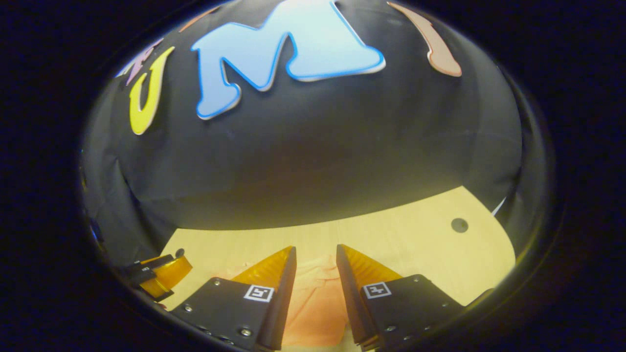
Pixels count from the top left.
Question: Could you estimate how far point (197, 121) is from the camera (inches)? Number only.
Answer: 9.1

Question: Could you estimate how far point (408, 168) is from the camera (inches)? Number only.
Answer: 12.5

Question: Could you estimate how far point (417, 83) is from the camera (inches)? Number only.
Answer: 7.5

Question: Could you estimate how far point (346, 137) is from the camera (inches)? Number only.
Answer: 10.6

Question: Could you estimate how far point (284, 197) is from the camera (inches)? Number only.
Answer: 14.1

